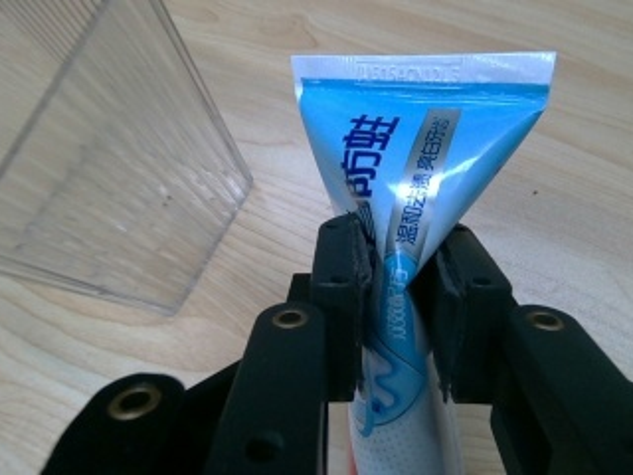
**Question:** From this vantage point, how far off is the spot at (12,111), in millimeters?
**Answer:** It's 220 millimeters away.

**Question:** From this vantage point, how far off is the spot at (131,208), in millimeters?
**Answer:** It's 144 millimeters away.

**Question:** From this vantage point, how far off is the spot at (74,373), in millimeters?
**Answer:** It's 200 millimeters away.

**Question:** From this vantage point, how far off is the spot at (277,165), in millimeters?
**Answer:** It's 218 millimeters away.

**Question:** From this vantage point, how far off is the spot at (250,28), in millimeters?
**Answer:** It's 255 millimeters away.

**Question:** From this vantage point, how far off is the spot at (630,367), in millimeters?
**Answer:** It's 157 millimeters away.

